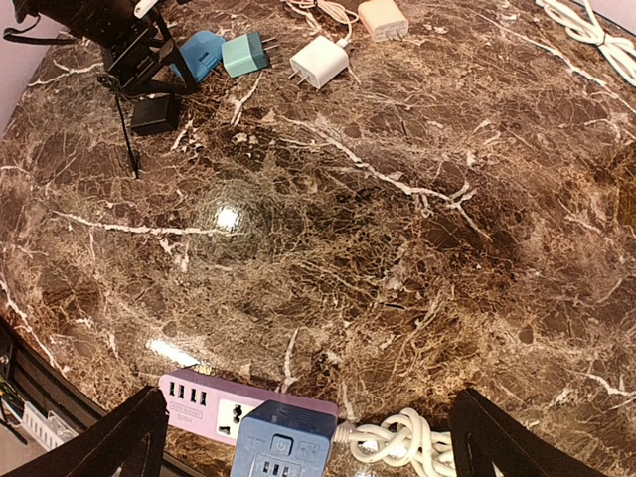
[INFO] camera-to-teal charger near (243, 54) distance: 31.6cm
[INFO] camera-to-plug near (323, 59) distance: 30.0cm
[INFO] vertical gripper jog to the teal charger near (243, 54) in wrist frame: up by 12.6cm
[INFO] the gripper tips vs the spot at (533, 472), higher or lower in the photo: higher
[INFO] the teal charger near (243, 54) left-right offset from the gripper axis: left by 6.9cm
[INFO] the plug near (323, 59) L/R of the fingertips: right
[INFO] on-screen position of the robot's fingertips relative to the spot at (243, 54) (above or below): below
